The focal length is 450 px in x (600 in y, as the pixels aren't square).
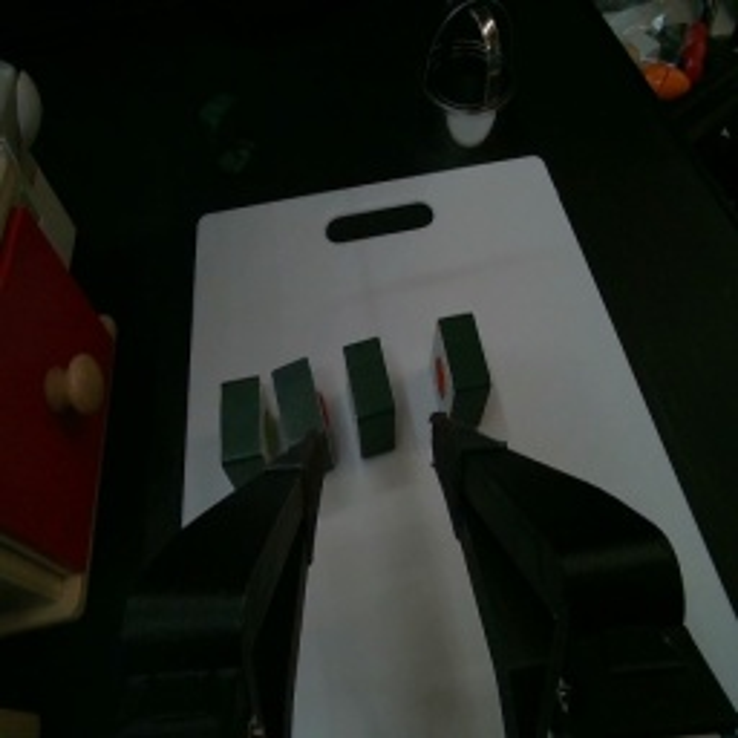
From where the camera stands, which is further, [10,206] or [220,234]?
[220,234]

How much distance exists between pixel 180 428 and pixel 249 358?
2.00 inches

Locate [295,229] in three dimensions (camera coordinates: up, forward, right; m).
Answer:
(0.077, 0.323, -0.054)

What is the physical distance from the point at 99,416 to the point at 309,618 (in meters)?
0.151

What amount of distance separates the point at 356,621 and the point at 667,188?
31.2 cm

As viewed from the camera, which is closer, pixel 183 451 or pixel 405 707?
pixel 405 707

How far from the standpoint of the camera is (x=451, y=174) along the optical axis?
13.29 inches

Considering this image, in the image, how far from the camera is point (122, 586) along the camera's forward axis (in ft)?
0.762

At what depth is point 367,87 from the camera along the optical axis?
15.08 inches

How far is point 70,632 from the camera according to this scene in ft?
0.736

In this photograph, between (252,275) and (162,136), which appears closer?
(252,275)

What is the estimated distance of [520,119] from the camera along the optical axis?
0.360 meters

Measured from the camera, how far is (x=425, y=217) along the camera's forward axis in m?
0.323

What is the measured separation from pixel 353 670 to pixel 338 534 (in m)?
0.049

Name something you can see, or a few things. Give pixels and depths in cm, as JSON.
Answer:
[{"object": "white cutting board", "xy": [549, 260], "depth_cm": 30.3}]

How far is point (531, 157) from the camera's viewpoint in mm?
342

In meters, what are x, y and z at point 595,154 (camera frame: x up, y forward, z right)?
(0.125, 0.342, 0.172)

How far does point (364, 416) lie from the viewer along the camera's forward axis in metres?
0.223
